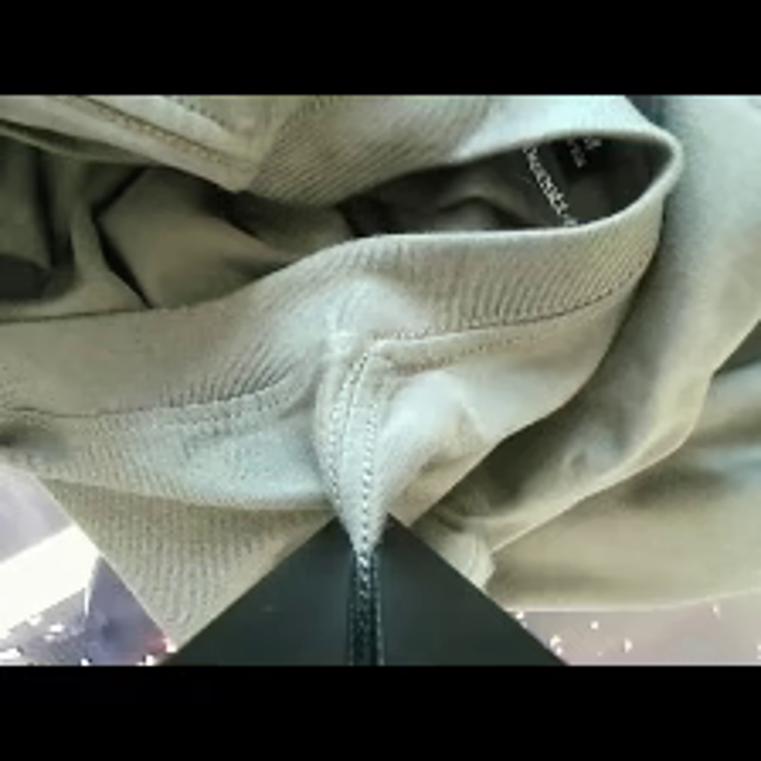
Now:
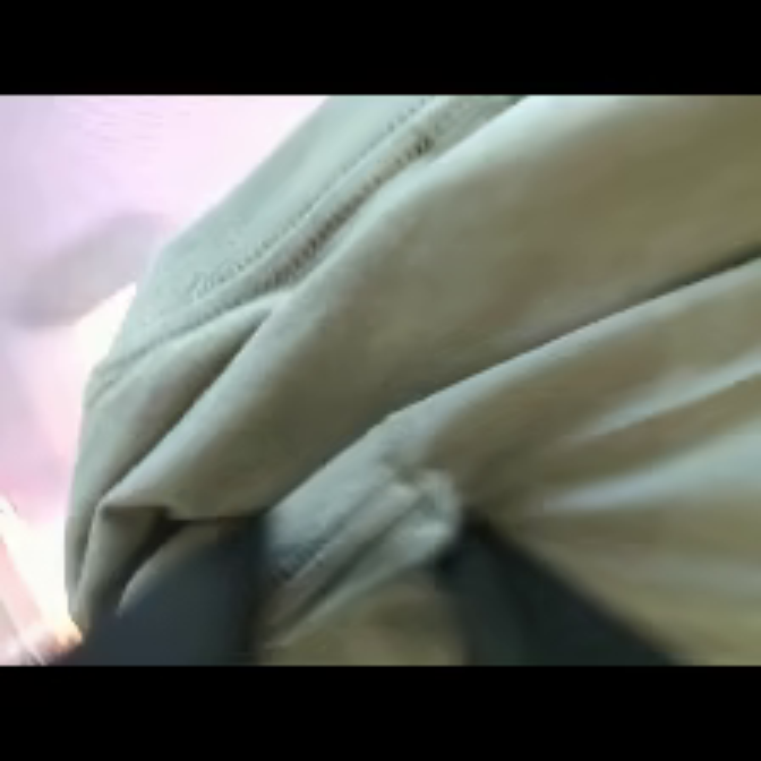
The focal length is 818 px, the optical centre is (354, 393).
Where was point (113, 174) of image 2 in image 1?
out of view
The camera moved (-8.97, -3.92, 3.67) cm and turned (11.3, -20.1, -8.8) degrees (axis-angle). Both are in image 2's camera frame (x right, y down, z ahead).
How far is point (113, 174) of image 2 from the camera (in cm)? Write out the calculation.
In image 1: out of view, so can't triangulate
Depth: about 19.7 cm
